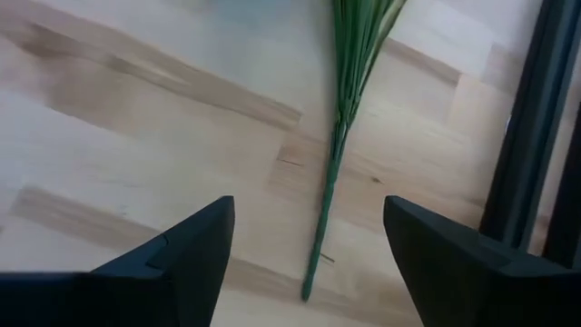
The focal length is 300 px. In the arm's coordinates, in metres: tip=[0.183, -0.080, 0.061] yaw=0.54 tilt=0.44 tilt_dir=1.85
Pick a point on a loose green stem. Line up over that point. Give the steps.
Loose green stem: pixel (329, 196)
Going straight down, the gripper lands at: (291, 197)
Offset right in the image ≈ 0.024 m
Offset up in the image ≈ 0.001 m
Image right, in the arm's axes = (cos(yaw), sin(yaw)) = (cos(0.54), sin(0.54)) = (0.858, 0.514)
Image up, in the arm's axes = (-sin(yaw), cos(yaw)) = (-0.514, 0.858)
Move = offset right · image right + offset up · image up = 0.024 · (0.858, 0.514) + 0.001 · (-0.514, 0.858) = (0.020, 0.013) m
New position = tip + move = (0.183, -0.080) + (0.020, 0.013) = (0.203, -0.067) m
Length of the move = √(0.020² + 0.013²) = 0.024 m
Lined up already (within 0.02 m)? 0.024 ≥ 0.02, so no
